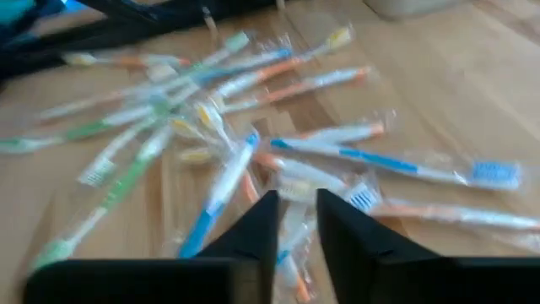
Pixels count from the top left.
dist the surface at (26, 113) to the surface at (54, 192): 0.16 metres
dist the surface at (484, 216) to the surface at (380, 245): 0.18 metres
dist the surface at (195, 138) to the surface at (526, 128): 0.29 metres
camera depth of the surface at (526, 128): 0.22 metres
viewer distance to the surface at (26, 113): 0.34 metres
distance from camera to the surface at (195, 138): 0.26 metres
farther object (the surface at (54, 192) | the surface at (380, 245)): the surface at (54, 192)
